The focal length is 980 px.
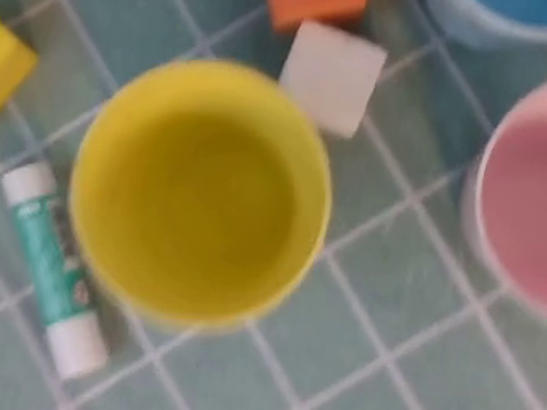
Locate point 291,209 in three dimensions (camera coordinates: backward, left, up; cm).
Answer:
(-34.6, -0.6, -0.2)

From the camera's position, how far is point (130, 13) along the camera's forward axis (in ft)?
1.284

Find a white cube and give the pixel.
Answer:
(331, 75)

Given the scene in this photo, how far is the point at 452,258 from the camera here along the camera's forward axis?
0.384 metres

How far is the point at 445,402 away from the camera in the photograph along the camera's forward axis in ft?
1.253

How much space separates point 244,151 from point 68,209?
0.079 m

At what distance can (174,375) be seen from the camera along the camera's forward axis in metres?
0.384

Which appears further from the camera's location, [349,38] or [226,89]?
[349,38]

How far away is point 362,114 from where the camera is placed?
36.0 cm

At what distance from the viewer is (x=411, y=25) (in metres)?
0.389

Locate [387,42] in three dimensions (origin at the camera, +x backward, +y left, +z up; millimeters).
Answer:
(-388, -45, 64)

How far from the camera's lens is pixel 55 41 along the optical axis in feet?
1.282

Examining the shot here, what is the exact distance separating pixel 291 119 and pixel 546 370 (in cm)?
15.5

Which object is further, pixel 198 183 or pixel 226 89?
pixel 198 183

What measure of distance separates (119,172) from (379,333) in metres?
0.128

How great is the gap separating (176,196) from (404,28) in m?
0.114

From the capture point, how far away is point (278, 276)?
320 mm
